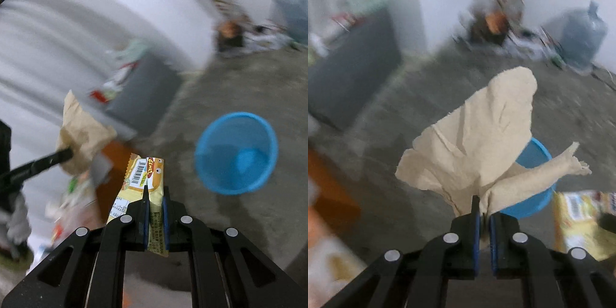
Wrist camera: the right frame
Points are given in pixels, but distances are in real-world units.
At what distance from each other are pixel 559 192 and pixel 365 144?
2.791 feet

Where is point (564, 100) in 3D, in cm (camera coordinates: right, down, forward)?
(52.2, -28.0, 83.0)

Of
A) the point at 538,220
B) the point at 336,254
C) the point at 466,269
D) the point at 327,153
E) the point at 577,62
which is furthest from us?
the point at 577,62

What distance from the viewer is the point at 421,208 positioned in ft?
2.11

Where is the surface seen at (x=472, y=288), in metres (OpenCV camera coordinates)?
(0.024, 0.453, 0.514)

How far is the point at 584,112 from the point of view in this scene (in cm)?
79.3

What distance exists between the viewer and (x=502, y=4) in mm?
828

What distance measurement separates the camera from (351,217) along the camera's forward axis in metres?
0.57

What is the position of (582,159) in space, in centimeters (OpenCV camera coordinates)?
(51.9, 2.1, 68.6)

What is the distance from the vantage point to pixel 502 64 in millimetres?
956

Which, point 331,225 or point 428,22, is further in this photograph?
point 428,22

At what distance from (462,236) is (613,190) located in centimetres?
85.4

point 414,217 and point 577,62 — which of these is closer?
point 414,217

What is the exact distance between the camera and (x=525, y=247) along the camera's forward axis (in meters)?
0.07

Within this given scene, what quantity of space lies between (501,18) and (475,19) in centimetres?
16.2

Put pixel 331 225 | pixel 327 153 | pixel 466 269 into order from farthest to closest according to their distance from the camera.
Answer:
pixel 327 153 → pixel 331 225 → pixel 466 269

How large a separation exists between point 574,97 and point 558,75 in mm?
177

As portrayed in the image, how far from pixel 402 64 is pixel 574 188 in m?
1.11

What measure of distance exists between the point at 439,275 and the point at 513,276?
30 millimetres

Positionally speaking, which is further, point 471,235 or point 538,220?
point 538,220

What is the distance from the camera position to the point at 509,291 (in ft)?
1.64

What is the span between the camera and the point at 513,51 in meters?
0.96

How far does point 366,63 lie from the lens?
0.74 meters
